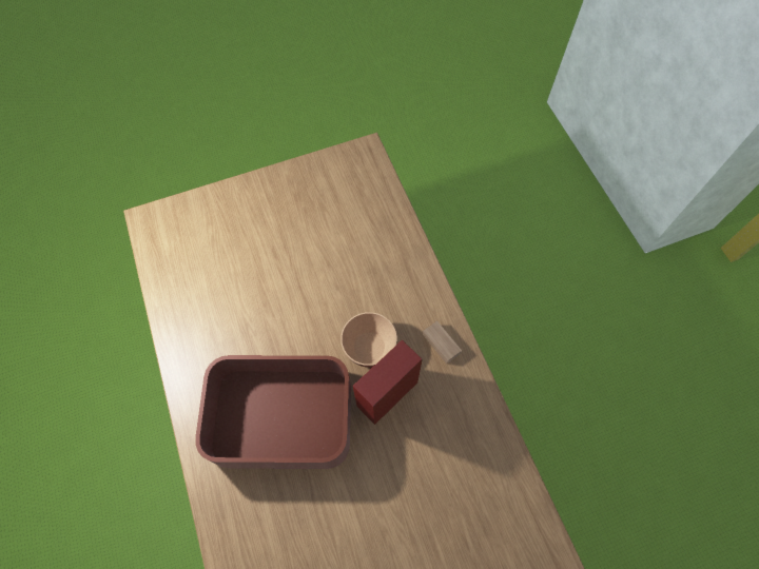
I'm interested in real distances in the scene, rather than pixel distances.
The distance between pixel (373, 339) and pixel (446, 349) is 15cm.
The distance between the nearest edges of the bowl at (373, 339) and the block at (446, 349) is 6cm.
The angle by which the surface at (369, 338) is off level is 0°.
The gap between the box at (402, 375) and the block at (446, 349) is 7cm.
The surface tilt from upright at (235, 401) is 90°.
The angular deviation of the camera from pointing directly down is 25°.
